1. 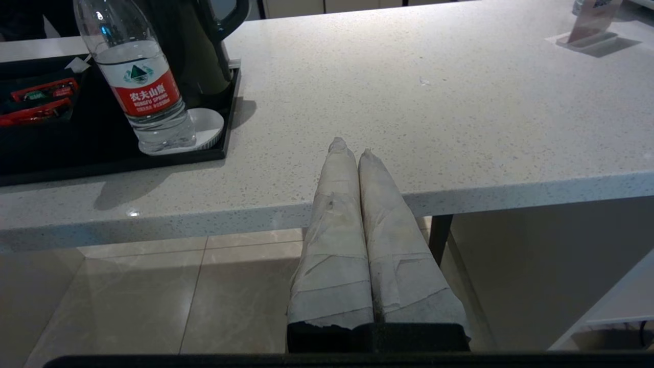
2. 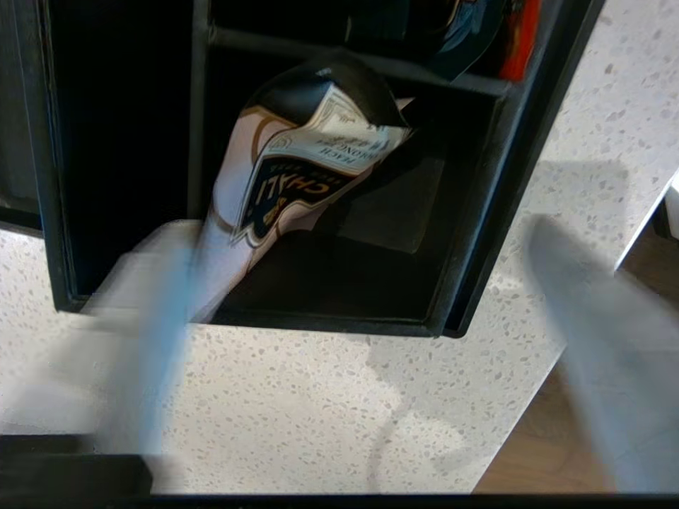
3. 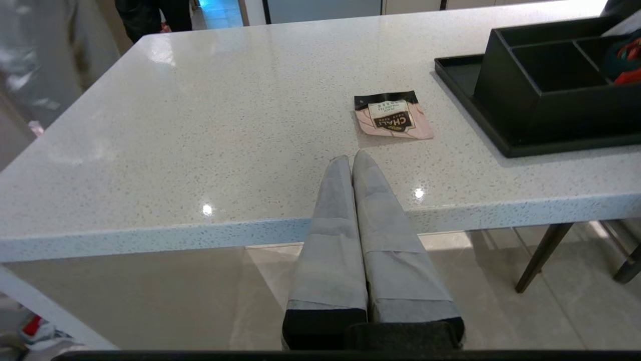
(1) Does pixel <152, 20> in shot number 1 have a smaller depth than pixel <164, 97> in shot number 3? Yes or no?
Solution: yes
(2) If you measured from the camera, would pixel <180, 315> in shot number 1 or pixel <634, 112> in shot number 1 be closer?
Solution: pixel <634, 112> in shot number 1
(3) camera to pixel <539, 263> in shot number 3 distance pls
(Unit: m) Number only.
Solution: 1.075
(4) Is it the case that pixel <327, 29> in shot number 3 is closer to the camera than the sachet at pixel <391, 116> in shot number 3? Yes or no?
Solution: no
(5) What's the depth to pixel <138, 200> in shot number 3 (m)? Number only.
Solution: 0.357
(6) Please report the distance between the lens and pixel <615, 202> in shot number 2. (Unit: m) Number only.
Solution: 0.204
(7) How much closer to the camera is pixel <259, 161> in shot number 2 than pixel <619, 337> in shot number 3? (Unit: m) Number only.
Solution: 0.934
